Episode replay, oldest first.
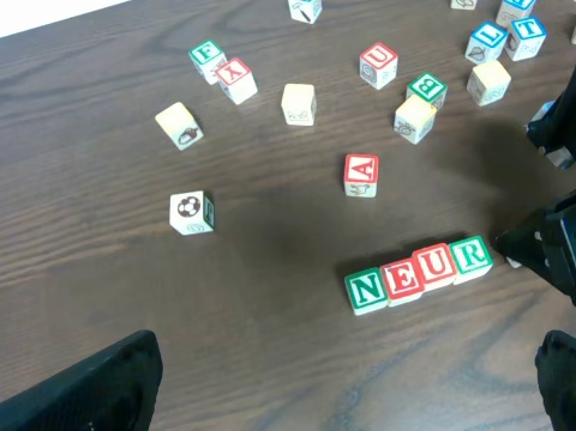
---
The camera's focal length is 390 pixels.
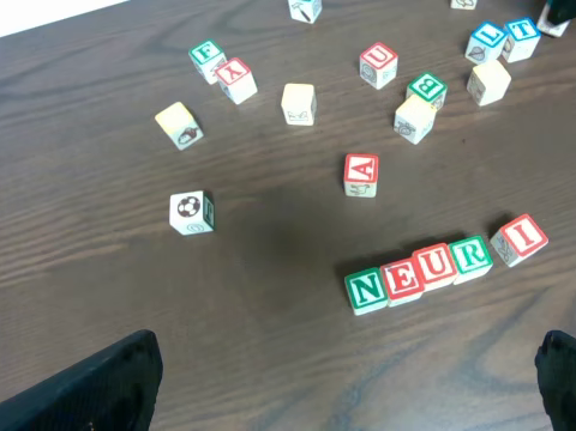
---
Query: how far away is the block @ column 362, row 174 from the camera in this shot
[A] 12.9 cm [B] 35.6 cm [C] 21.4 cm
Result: B
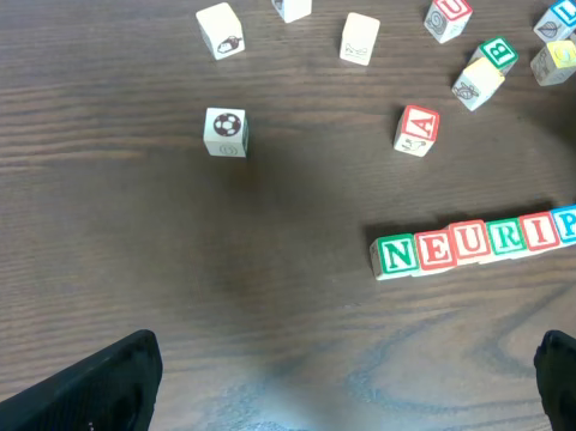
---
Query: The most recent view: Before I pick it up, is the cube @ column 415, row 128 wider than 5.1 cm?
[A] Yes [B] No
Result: B
